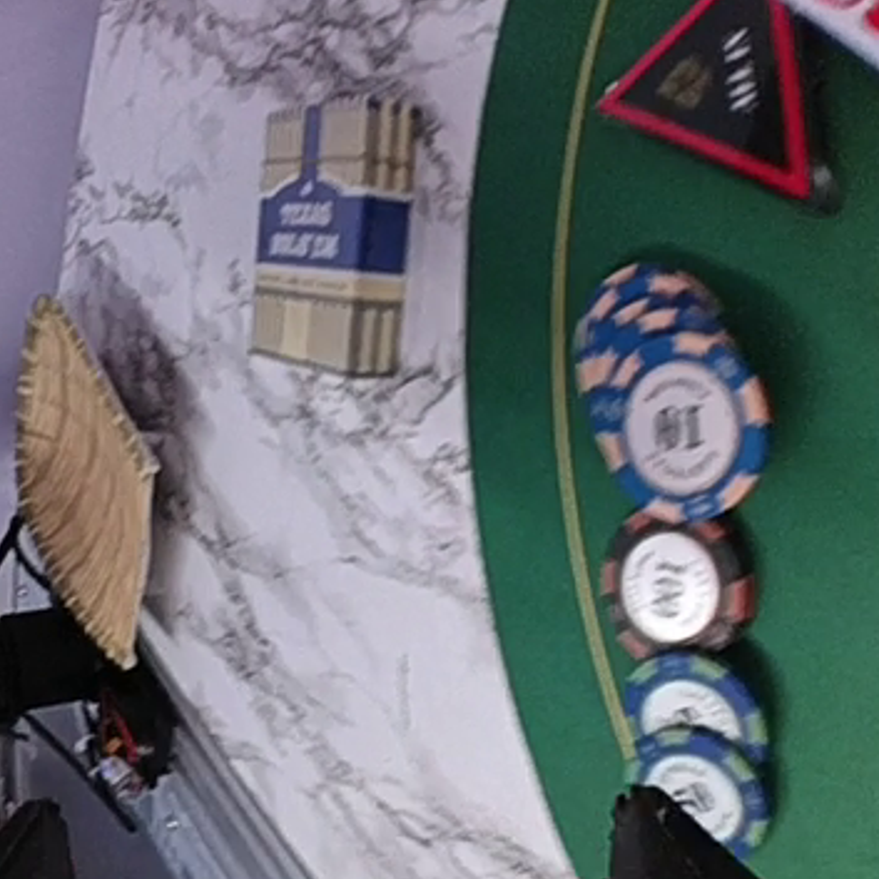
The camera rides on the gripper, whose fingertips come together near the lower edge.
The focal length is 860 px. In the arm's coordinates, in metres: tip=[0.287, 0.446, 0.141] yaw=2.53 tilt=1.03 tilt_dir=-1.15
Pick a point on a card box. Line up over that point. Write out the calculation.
Card box: at (337, 232)
Spot straight below the gripper: (801, 641)
Error right in the picture ≈ -0.145 m
Error up in the picture ≈ 0.109 m
Picture right, in the arm's axes = (cos(yaw), sin(yaw)) = (cos(2.53), sin(2.53)) = (-0.819, 0.574)
Picture up, in the arm's axes = (-sin(yaw), cos(yaw)) = (-0.574, -0.819)
Move = error right × picture right + error up × picture up = -0.145 × (-0.819, 0.574) + 0.109 × (-0.574, -0.819) = (0.056, -0.173) m
Target = tip + move = (0.287, 0.446) + (0.056, -0.173) = (0.343, 0.273) m
Distance to move = √(0.056² + (-0.173)²) = 0.182 m
Lined up already (within 0.02 m)? 0.182 ≥ 0.02, so no
